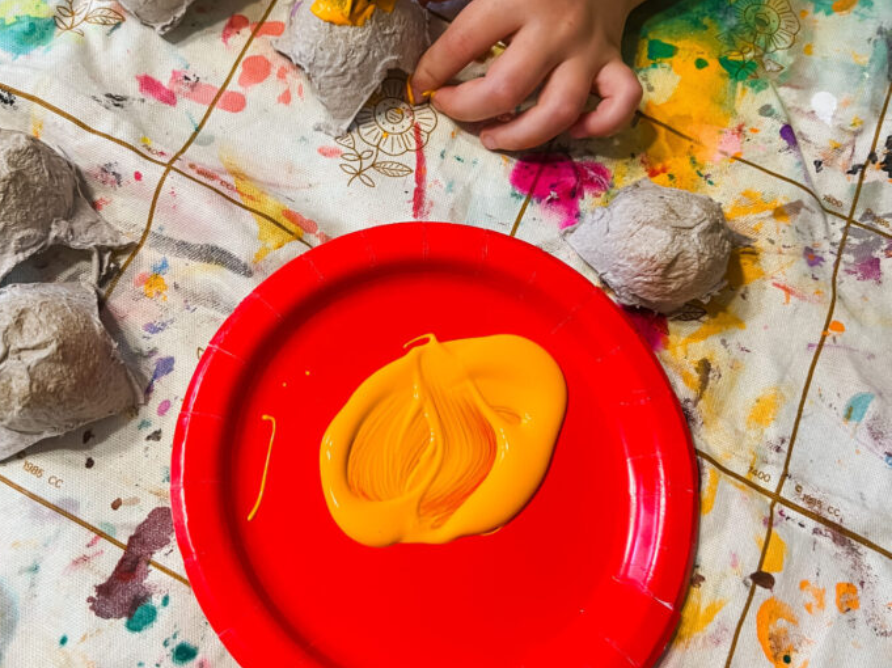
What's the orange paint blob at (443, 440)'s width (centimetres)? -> 8.7 cm
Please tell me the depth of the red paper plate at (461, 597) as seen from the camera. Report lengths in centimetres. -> 37.8 cm
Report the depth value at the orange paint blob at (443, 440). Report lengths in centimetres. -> 39.0 cm
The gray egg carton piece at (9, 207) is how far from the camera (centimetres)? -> 39.0 cm
